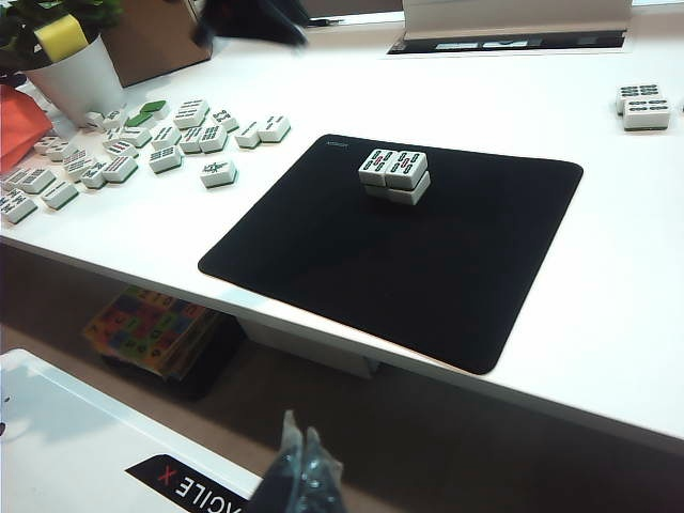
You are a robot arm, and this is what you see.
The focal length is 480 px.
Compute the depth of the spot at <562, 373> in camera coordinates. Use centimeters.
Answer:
About 37.9 centimeters
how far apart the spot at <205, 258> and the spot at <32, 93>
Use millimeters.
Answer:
About 871 millimeters
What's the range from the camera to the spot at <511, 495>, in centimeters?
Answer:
About 103.2 centimeters
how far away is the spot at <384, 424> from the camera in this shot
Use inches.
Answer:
About 47.8 inches
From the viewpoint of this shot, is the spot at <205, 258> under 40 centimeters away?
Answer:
No
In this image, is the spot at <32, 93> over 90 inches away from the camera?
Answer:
No
